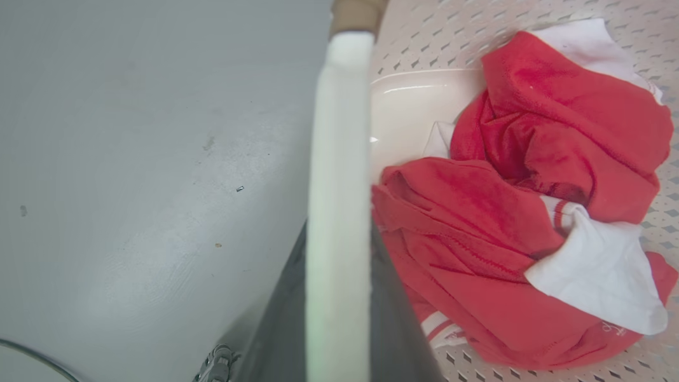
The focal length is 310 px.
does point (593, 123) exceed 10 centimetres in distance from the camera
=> yes
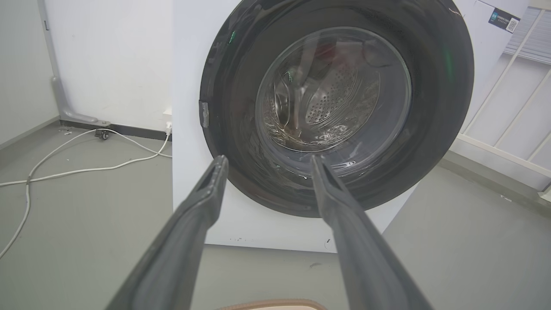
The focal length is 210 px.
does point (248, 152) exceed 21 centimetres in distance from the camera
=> yes
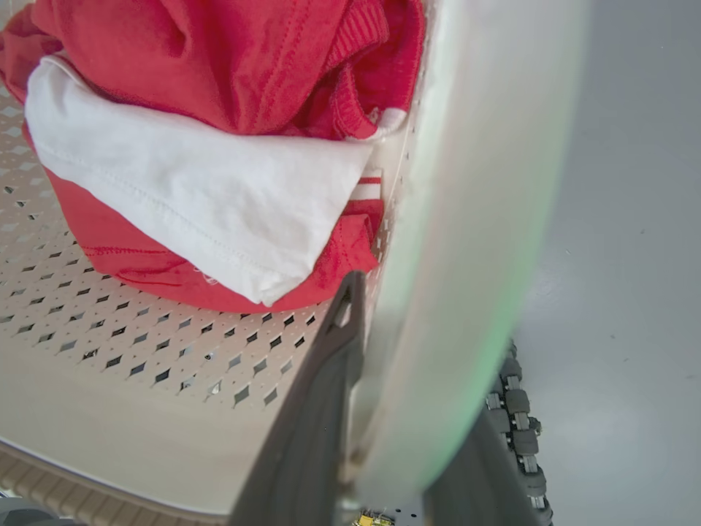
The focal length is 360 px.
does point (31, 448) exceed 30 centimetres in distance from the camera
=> no
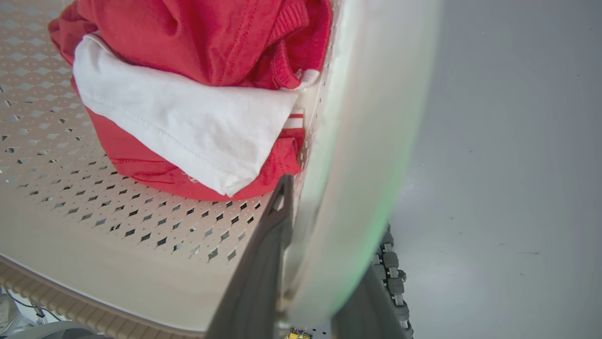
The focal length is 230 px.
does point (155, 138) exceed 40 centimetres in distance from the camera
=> no
